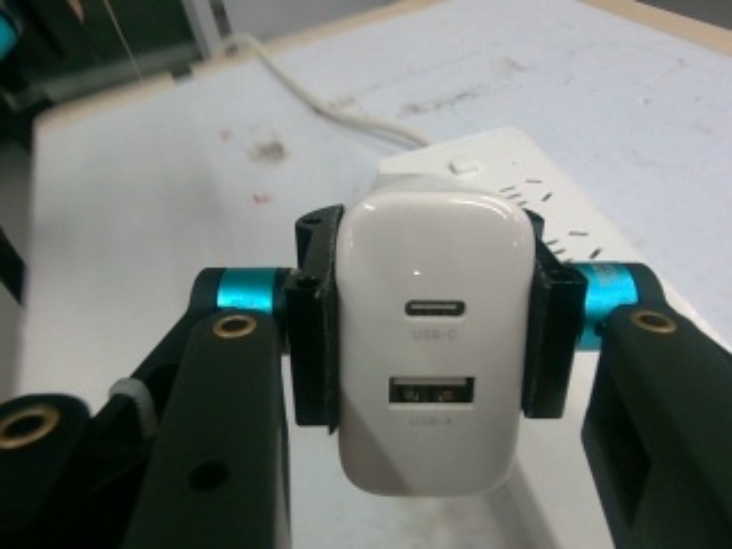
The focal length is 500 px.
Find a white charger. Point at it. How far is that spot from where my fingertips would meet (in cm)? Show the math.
Where the fingertips would meet: at (413, 303), depth ≈ 11.2 cm
White charger: at (433, 255), depth ≈ 6.4 cm
Ahead = object depth - fingertip depth = 6.4 - 11.2 = -4.8 cm
Right of the fingertips ≈ -0.1 cm
Down from the fingertips ≈ -0.9 cm
Distance = √(ahead² + right² + down²) = √((-4.8)² + (-0.1)² + (-0.9)²) = 4.9 cm
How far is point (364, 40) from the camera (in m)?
0.479
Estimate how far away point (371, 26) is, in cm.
50.2
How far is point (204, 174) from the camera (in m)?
0.351
